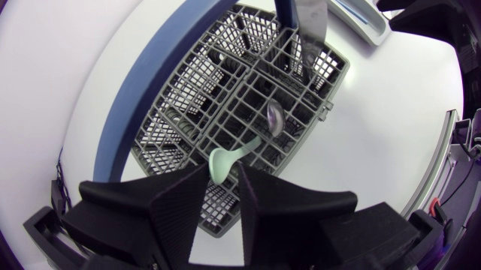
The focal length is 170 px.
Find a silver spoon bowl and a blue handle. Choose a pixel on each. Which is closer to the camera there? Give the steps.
Silver spoon bowl: pixel (276, 118), depth ≈ 11.8 cm
Blue handle: pixel (143, 98), depth ≈ 5.6 cm
Depths: 5.6 < 11.8
Answer: blue handle
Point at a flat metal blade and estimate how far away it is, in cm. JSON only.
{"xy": [312, 23], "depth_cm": 8.4}
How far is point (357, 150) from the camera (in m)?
0.217
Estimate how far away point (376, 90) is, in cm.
21.4
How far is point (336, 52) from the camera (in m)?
0.130
